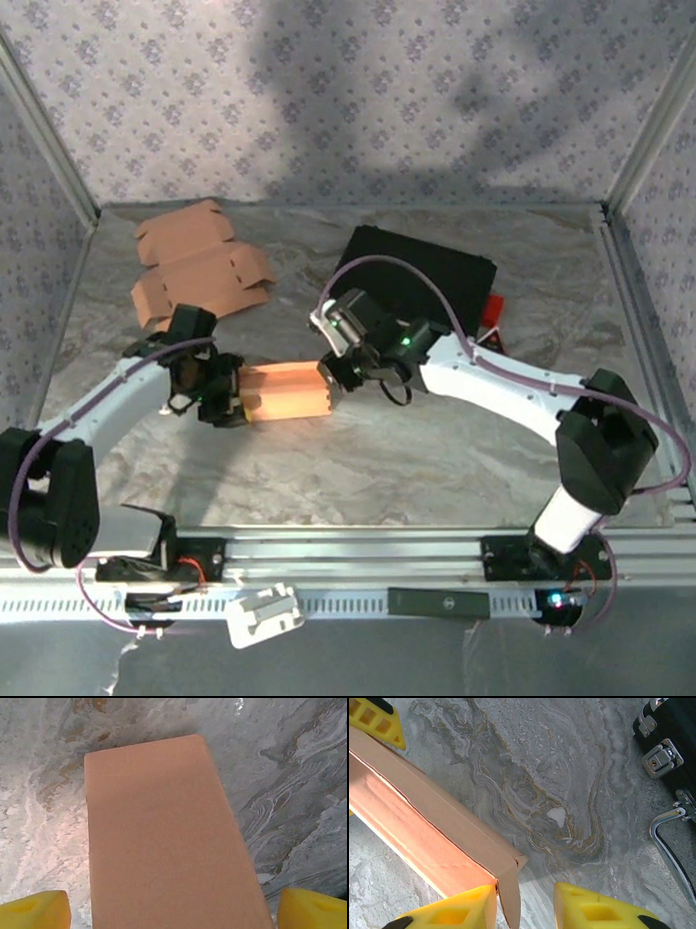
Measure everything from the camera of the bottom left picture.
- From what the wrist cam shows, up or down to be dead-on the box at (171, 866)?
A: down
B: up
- B: up
